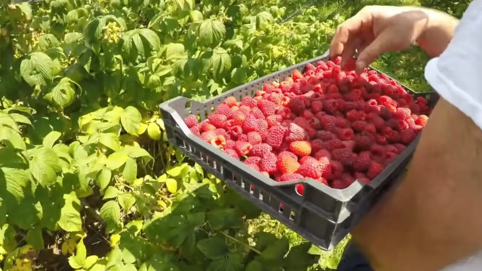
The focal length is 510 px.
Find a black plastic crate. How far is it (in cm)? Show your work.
Pixel: (273, 196)
Edge pixels: (162, 116), (369, 208)
Apparent size = sqrt((369 - 162)^2 + (208 - 116)^2) = 227 px
True size ≈ 32.6 cm
Depth = focal length * true size / apparent size = 510 * 32.6 / 227 = 73.2 cm
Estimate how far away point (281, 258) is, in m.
0.987
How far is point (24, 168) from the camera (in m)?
0.855
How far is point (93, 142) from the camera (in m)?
0.967
